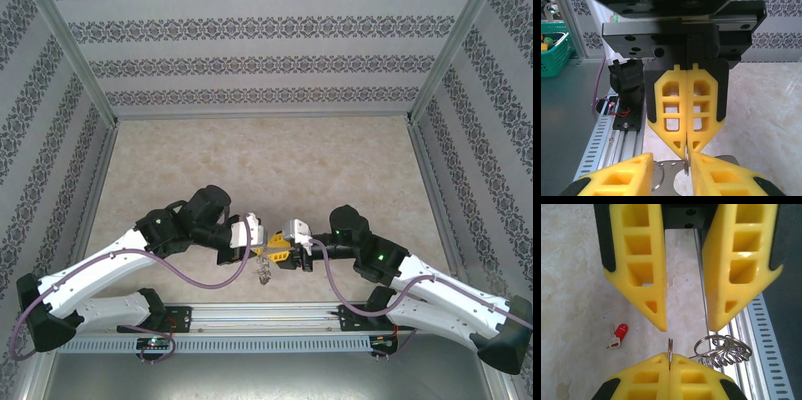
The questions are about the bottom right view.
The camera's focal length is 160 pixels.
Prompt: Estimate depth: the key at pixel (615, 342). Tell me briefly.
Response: Along the camera's viewing axis, the key at pixel (615, 342) is 32.0 centimetres out.

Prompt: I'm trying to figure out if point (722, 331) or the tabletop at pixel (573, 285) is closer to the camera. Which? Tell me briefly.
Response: Of point (722, 331) and the tabletop at pixel (573, 285), the camera is closer to point (722, 331).

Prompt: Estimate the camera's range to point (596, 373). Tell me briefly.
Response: The camera is separated from point (596, 373) by 30.1 centimetres.

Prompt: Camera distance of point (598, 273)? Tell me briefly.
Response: The camera is separated from point (598, 273) by 39.5 centimetres.

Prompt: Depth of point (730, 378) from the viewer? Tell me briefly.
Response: The distance from the camera to point (730, 378) is 6.6 centimetres.

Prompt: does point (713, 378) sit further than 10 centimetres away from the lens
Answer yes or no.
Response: No

